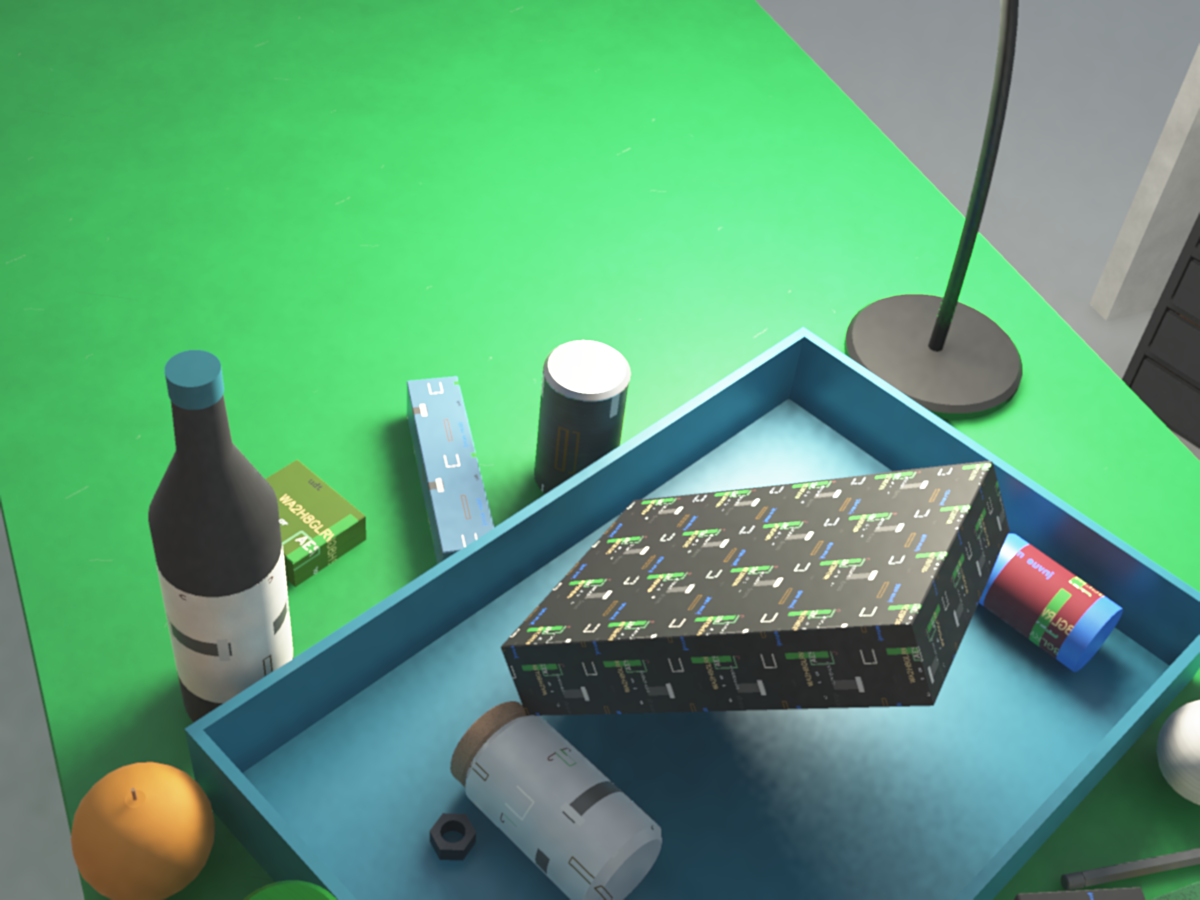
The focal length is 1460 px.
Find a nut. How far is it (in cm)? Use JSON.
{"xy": [449, 825], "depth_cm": 94.0}
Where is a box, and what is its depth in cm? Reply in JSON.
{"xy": [447, 465], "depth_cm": 112.4}
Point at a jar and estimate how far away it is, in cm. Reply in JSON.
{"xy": [555, 804], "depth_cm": 89.1}
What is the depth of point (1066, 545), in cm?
111.3
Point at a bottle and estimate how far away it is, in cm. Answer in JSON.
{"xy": [216, 547], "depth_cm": 85.0}
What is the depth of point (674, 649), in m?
0.868
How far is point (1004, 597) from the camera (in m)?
1.078
